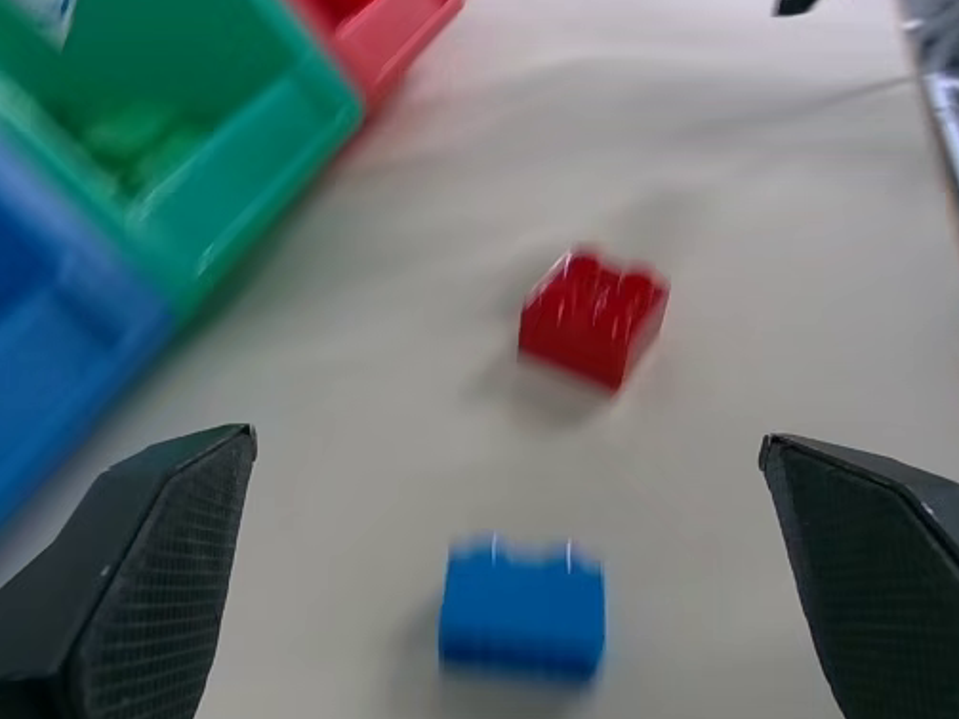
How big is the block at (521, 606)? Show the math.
Actual size: about 3.1 cm
Edges: (443, 599), (603, 615)
Size in pixels = sqrt((603 - 443)^2 + (615 - 599)^2) = 161 px
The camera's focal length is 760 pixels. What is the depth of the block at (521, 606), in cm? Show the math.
Distance from the camera = focal length * actual size / size in pixels = 760 * 3.1 / 161 = 14.6 cm
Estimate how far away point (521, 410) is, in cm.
20.7
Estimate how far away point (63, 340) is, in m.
0.166
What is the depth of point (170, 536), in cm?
7.3
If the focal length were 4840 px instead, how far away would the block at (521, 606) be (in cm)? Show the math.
Distance from the camera = focal length * actual size / size in pixels = 4840 * 3.1 / 161 = 93.2 cm
